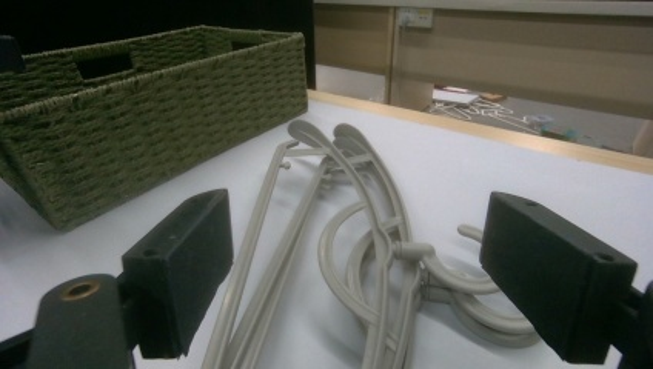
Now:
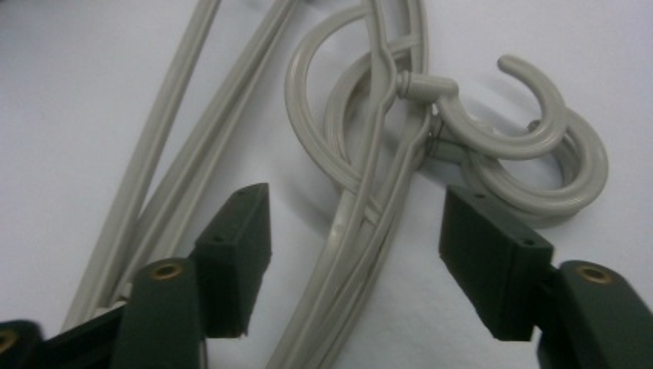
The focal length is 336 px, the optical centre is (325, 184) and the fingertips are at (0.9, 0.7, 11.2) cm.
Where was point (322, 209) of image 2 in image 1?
[351, 347]
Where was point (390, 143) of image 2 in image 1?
[394, 292]
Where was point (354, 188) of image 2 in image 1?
[376, 322]
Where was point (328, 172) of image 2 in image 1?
[356, 312]
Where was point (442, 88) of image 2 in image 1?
[424, 250]
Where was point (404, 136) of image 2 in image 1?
[404, 285]
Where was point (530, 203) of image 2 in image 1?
[507, 326]
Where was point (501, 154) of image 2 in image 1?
[475, 291]
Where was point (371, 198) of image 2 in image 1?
[389, 332]
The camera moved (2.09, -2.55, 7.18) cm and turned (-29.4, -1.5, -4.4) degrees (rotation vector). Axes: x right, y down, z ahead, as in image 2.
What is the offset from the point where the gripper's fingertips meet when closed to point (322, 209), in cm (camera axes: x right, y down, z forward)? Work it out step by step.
In image 1: (351, 347)
Lens distortion: small
Corrected for the turn = (351, 347) rotated by (29.4, 1.5, 4.4) degrees = (352, 165)
Shift in y = 165 − 209 = -44 px
Pixels from centre = 165 − 184 = -19 px
Depth = (focal length × move down − pixels from centre × move ahead) / shift = (336 × (-2.55) − (-19) × 7.18) / (-44) = (-856.8 − (-136.42)) / (-44) = -720.38 / (-44) = 16.4 cm
Right of the camera = (x − centre x) × depth / focal length = (322 − 325) × 16.4 / 336 = -0.1 cm
Down from the camera = (y − centre y) × depth / focal length = (209 − 184) × 16.4 / 336 = 1.2 cm
From the fingertips = (right, down, depth) − fingertips = (-0.1, 1.2, 16.4) − (0.9, 0.7, 11.2) = (-1.0, 0.5, 5.2) cm
Would closing now pinch that exact spot? no
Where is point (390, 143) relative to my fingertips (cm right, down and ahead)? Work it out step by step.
In image 1: (394, 292)
Lens distortion: small
Corrected for the turn = (394, 292) rotated by (29.4, 1.5, 4.4) degrees = (399, 121)
Shift in y = 121 − 143 = -22 px
Pixels from centre = 121 − 184 = -63 px
Depth = (focal length × move down − pixels from centre × move ahead) / shift = (336 × (-2.55) − (-63) × 7.18) / (-22) = (-856.8 − (-452.34)) / (-22) = -404.46 / (-22) = 18.4 cm
Right of the camera = (x − centre x) × depth / focal length = (390 − 325) × 18.4 / 336 = 3.6 cm
Down from the camera = (y − centre y) × depth / focal length = (143 − 184) × 18.4 / 336 = -2.2 cm
From the fingertips = (right, down, depth) − fingertips = (3.6, -2.2, 18.4) − (0.9, 0.7, 11.2) = (2.7, -2.9, 7.2) cm
Would closing now pinch that exact spot? no
